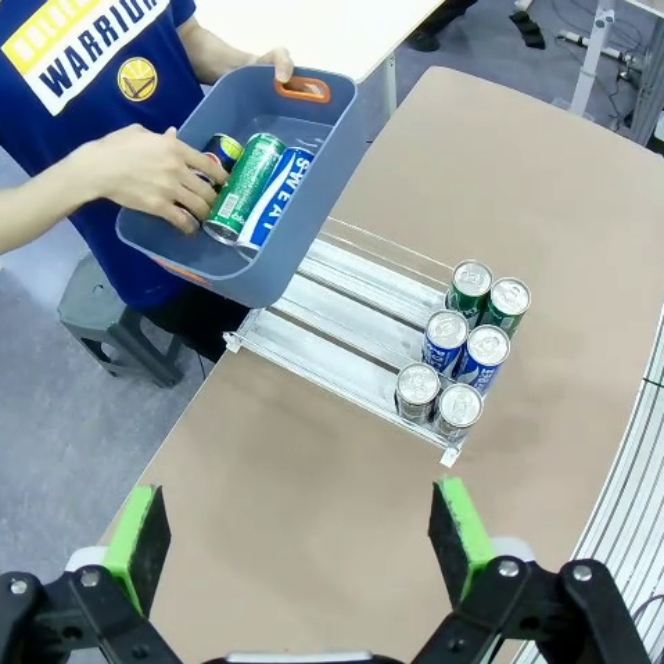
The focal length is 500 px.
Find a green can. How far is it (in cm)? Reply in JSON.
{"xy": [246, 185], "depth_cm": 53.2}
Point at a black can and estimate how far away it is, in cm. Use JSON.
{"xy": [219, 146], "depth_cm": 56.4}
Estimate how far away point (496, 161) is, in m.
0.826
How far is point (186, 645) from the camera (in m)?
0.605
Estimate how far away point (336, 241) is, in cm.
81.0
